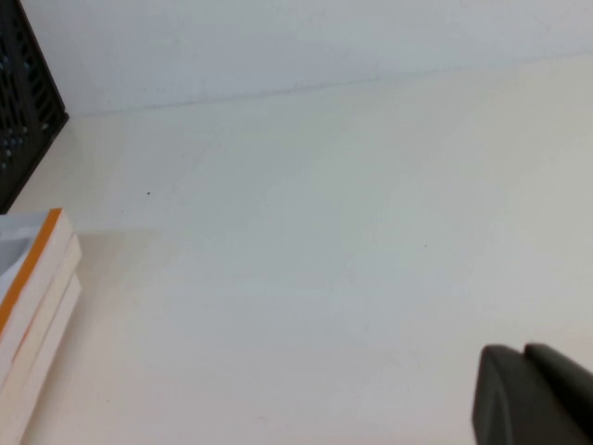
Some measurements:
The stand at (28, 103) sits 0.542 m from the camera.
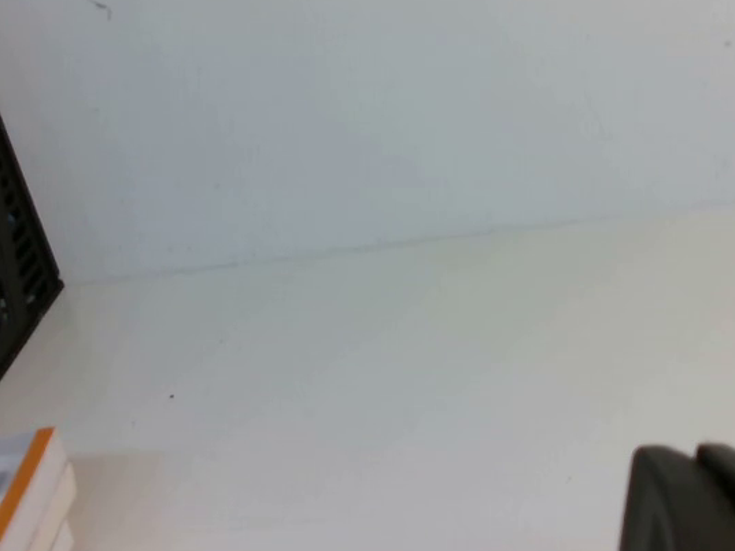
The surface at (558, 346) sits 0.490 m from the camera.
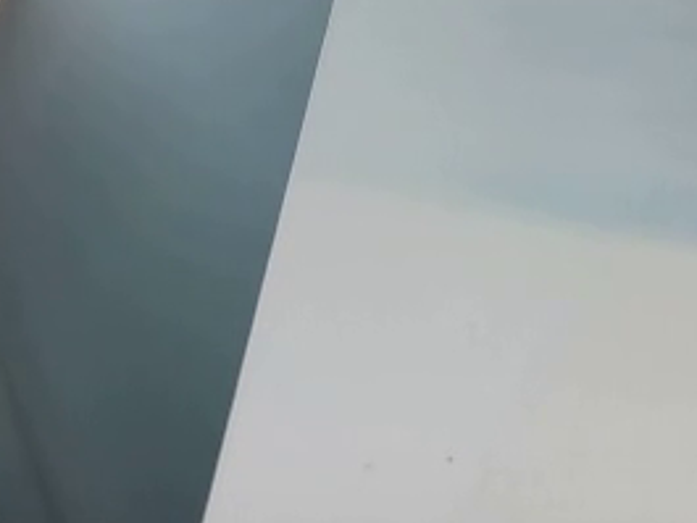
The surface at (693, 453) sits 0.354 m from the camera.
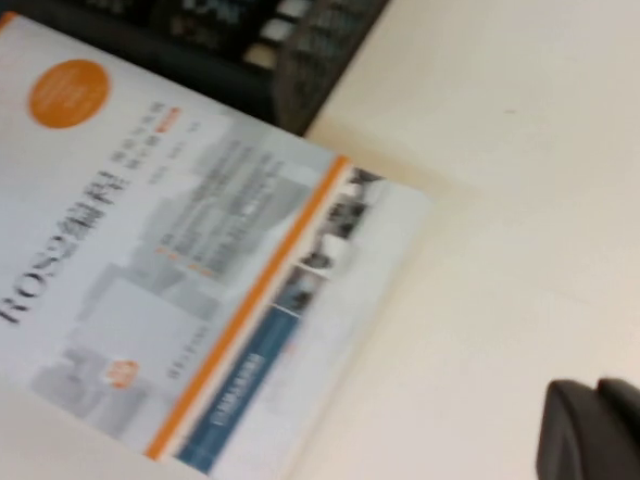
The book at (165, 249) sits 0.386 m from the camera.
